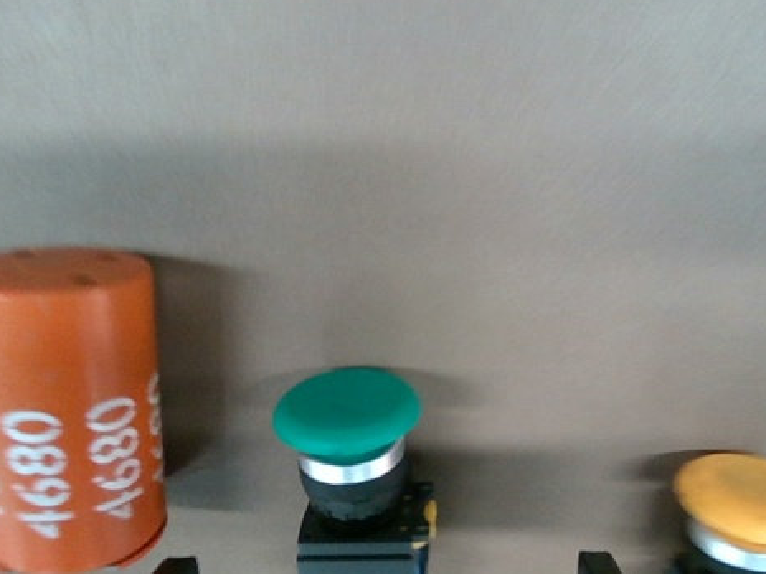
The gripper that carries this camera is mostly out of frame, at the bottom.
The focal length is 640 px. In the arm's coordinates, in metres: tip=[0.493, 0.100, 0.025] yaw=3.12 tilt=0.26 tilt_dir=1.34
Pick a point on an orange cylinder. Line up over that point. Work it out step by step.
Orange cylinder: at (52, 327)
Spot straight below the gripper: (395, 548)
Offset right in the picture: about -0.075 m
Offset up in the picture: about 0.067 m
Picture right, in the arm's axes = (cos(yaw), sin(yaw)) = (cos(3.12), sin(3.12)) = (-1.000, 0.022)
Picture up, in the arm's axes = (-sin(yaw), cos(yaw)) = (-0.022, -1.000)
Move = offset right * picture right + offset up * picture up = -0.075 * (-1.000, 0.022) + 0.067 * (-0.022, -1.000) = (0.074, -0.069) m
New position = tip + move = (0.493, 0.100) + (0.074, -0.069) = (0.567, 0.031) m
Length of the move = sqrt(0.074^2 + (-0.069)^2) = 0.101 m
Lined up to begin with (within 0.02 m)? 0.101 >= 0.02, so no
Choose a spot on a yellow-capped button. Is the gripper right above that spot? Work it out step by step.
Yellow-capped button: at (751, 500)
Spot straight below the gripper: (395, 548)
Offset right in the picture: about 0.094 m
Offset up in the picture: about 0.012 m
Picture right, in the arm's axes = (cos(yaw), sin(yaw)) = (cos(3.12), sin(3.12)) = (-1.000, 0.022)
Picture up, in the arm's axes = (-sin(yaw), cos(yaw)) = (-0.022, -1.000)
Move = offset right * picture right + offset up * picture up = 0.094 * (-1.000, 0.022) + 0.012 * (-0.022, -1.000) = (-0.094, -0.010) m
New position = tip + move = (0.493, 0.100) + (-0.094, -0.010) = (0.399, 0.090) m
Length of the move = sqrt((-0.094)^2 + (-0.010)^2) = 0.095 m
Lined up (within 0.02 m)? 0.095 >= 0.02, so no
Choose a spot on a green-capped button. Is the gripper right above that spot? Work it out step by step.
Green-capped button: at (340, 414)
Spot straight below the gripper: (395, 548)
Offset right in the picture: about -0.014 m
Offset up in the picture: about 0.038 m
Picture right, in the arm's axes = (cos(yaw), sin(yaw)) = (cos(3.12), sin(3.12)) = (-1.000, 0.022)
Picture up, in the arm's axes = (-sin(yaw), cos(yaw)) = (-0.022, -1.000)
Move = offset right * picture right + offset up * picture up = -0.014 * (-1.000, 0.022) + 0.038 * (-0.022, -1.000) = (0.013, -0.038) m
New position = tip + move = (0.493, 0.100) + (0.013, -0.038) = (0.506, 0.062) m
Length of the move = sqrt(0.013^2 + (-0.038)^2) = 0.040 m
Lined up (within 0.02 m)? 0.040 >= 0.02, so no
